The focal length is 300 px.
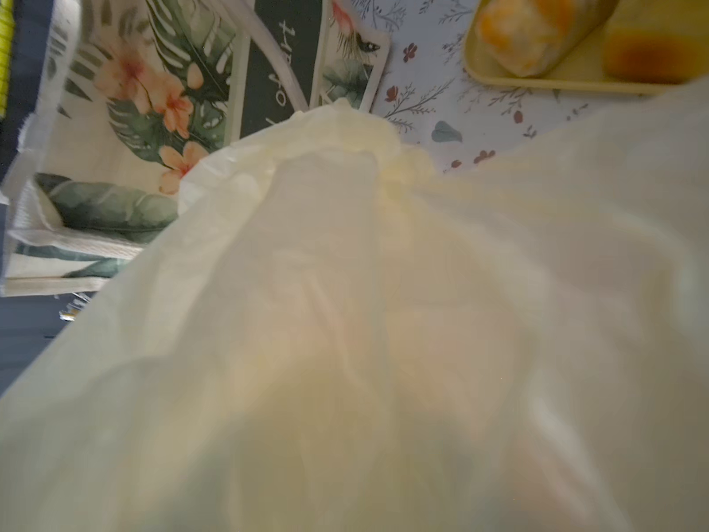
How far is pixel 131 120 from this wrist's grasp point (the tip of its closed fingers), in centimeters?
19.1

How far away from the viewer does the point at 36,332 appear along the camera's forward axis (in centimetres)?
49.2

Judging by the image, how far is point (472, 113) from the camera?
26.1cm

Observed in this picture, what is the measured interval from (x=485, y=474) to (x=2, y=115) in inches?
20.51

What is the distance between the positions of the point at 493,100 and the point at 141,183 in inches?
10.65

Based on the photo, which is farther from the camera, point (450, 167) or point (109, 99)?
point (450, 167)

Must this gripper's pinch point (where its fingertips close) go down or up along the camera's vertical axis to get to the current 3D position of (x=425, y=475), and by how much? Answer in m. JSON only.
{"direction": "down", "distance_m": 0.042}

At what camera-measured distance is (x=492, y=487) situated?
0.358 feet

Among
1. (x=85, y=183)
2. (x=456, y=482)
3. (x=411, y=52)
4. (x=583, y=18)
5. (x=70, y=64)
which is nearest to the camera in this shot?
(x=456, y=482)

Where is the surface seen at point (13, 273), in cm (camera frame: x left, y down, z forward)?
(20.3, 0.4, 16.9)

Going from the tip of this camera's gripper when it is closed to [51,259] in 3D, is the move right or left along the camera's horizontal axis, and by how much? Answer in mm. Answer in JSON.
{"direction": "left", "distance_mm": 178}

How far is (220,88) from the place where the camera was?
0.212 m

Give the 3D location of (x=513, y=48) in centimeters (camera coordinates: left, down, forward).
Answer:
(-10.9, -14.0, 20.8)

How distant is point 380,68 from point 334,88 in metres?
0.068

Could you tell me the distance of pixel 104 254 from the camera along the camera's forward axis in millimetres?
180

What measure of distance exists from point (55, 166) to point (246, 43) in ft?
0.481

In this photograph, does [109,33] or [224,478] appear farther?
[109,33]

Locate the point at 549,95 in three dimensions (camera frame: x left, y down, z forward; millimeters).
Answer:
(-145, -119, 227)

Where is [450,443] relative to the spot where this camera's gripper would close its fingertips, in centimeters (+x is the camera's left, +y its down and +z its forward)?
(-4.0, 1.2, 1.8)

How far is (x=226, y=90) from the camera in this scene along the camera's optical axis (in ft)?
0.703

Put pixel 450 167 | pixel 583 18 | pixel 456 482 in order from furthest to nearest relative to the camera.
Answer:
pixel 450 167, pixel 583 18, pixel 456 482

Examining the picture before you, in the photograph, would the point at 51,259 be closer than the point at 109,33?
No

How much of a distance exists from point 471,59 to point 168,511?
1.077 feet

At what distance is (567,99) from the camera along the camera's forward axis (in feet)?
0.719

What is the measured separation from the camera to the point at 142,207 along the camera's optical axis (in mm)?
183

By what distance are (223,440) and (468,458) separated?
86 mm

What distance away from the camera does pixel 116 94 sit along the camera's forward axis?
155 millimetres
